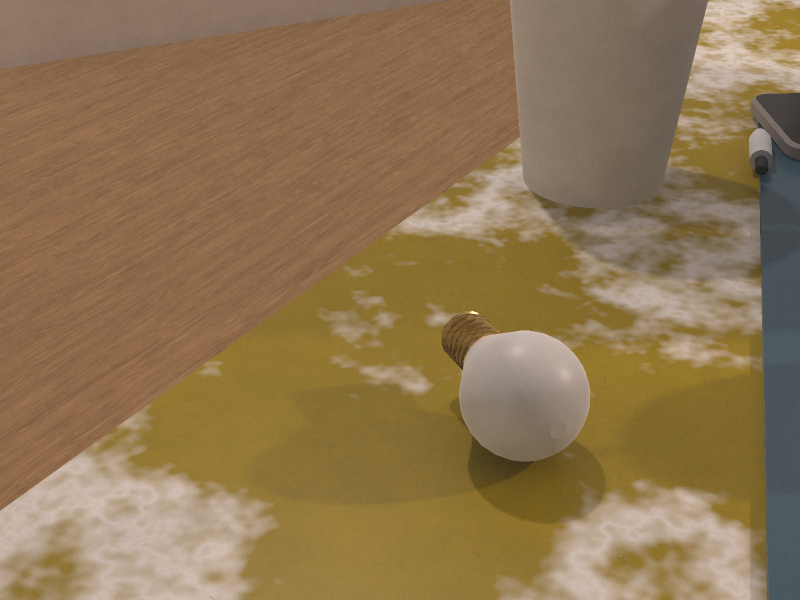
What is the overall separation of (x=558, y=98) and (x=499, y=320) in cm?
10.9

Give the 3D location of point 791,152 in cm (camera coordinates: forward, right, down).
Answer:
(54.1, 17.7, -6.7)

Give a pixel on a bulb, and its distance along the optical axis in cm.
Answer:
(517, 388), 33.3 cm

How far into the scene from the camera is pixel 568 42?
46.7 cm

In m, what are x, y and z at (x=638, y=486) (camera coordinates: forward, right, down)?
(0.345, 0.069, 0.054)

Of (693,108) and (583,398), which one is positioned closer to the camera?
(583,398)

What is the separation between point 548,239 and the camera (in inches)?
18.94

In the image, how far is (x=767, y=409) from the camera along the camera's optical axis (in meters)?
0.373

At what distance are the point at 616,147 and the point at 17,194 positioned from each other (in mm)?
2258

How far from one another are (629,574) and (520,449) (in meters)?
0.047

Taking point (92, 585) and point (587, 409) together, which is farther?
point (587, 409)

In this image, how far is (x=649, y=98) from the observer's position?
1.570ft

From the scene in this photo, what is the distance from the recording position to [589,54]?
0.466 meters

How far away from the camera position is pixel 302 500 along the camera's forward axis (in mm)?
340

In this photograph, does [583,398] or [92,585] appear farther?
[583,398]

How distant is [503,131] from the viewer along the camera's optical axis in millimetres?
2853

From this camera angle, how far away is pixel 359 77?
318.8 centimetres

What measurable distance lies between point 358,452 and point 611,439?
0.077 meters
